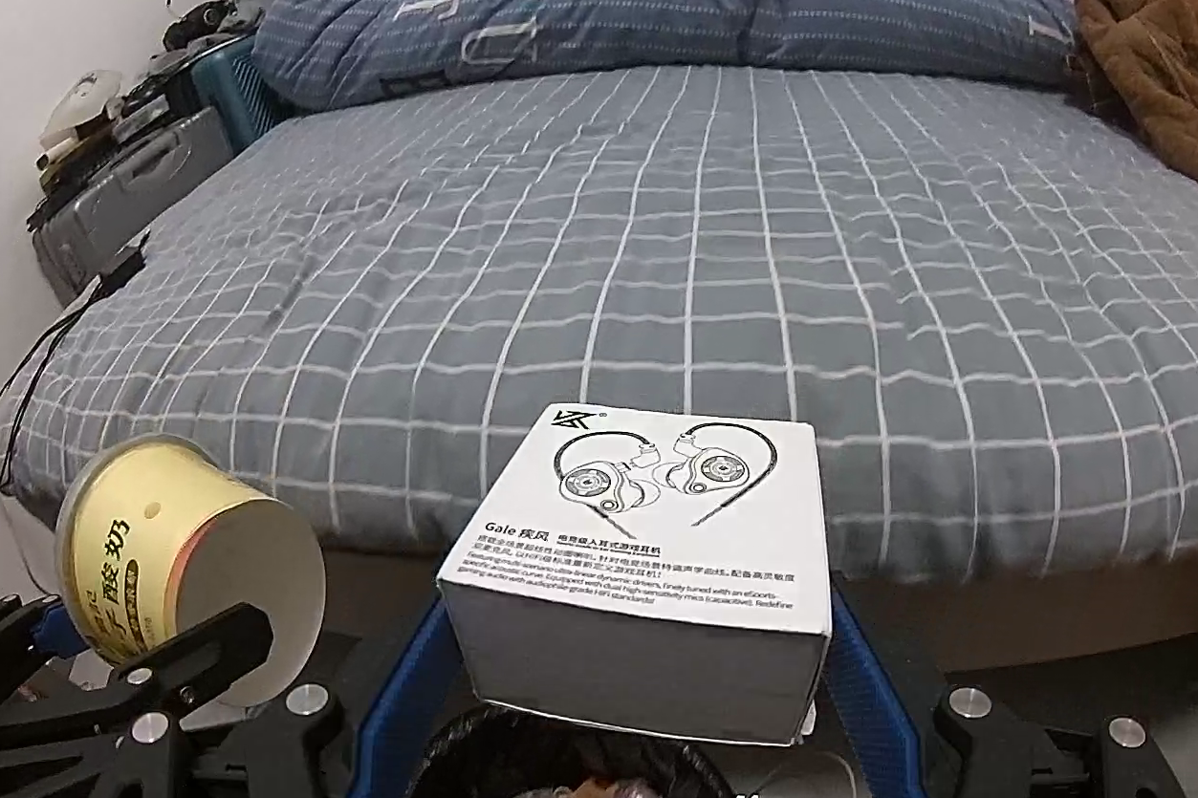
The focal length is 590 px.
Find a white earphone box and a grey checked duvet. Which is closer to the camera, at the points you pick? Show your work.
White earphone box: at (638, 578), depth ≈ 10.1 cm
Grey checked duvet: at (1041, 354), depth ≈ 27.4 cm
Depths: 10.1 < 27.4
Answer: white earphone box
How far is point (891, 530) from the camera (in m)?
0.256
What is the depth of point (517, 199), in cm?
46.7
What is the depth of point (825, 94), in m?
0.685
